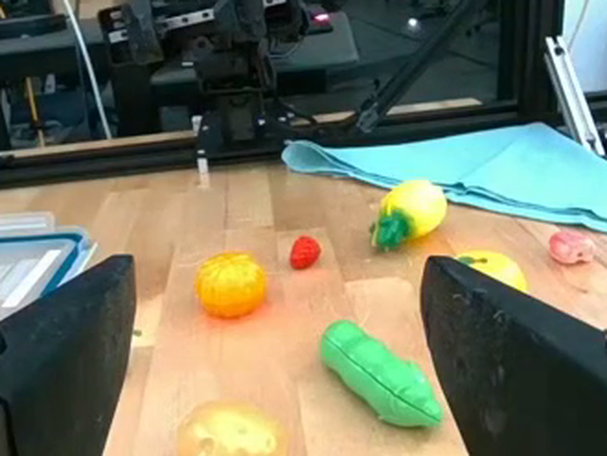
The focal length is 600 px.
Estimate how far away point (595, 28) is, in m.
3.096
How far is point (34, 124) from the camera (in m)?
2.543
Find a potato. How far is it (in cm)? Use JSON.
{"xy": [232, 440], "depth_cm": 27.9}
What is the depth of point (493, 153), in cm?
64.3
